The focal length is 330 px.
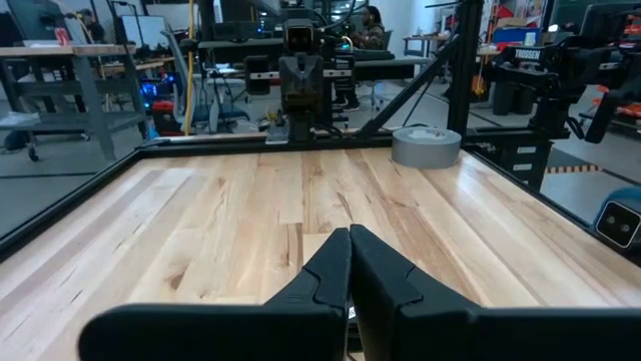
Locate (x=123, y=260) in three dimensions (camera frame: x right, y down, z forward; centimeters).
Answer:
(-24.7, 9.5, 39.8)

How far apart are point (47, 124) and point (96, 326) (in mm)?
3601

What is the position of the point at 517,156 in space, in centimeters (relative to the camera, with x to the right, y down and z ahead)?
(48.4, -6.6, 80.4)

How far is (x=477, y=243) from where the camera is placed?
409mm

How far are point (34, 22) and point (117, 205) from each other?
352.8 cm

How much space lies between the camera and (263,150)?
72.7 cm

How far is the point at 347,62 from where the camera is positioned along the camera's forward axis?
0.579 metres

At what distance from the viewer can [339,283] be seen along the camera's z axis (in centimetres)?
6.5

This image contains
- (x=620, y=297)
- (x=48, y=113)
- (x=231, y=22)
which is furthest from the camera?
(x=48, y=113)

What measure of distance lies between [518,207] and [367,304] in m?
0.487

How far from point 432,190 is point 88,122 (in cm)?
320.2

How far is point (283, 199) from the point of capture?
1.722ft

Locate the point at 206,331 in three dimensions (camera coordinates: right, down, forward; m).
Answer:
(-0.012, 0.016, 0.035)

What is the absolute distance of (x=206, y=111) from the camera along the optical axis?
2329 millimetres

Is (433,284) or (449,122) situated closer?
(433,284)

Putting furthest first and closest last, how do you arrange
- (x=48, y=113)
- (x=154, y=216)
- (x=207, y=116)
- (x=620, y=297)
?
(x=48, y=113) → (x=207, y=116) → (x=154, y=216) → (x=620, y=297)

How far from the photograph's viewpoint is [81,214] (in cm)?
50.1

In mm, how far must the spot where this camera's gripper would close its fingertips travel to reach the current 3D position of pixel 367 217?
366

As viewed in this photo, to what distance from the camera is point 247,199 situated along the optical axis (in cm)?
52.8

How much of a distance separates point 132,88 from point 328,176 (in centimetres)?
297.4

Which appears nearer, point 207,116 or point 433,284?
point 433,284

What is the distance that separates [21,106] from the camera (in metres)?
2.905

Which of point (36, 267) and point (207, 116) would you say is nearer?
point (36, 267)

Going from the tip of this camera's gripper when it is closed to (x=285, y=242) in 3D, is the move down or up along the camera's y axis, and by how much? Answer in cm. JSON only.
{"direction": "down", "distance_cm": 5.7}

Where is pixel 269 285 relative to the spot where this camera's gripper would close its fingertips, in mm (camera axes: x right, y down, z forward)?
(-68, 92, 244)

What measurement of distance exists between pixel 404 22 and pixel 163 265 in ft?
16.341

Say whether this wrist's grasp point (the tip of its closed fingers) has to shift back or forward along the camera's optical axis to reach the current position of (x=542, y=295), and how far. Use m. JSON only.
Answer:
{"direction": "forward", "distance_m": 0.221}
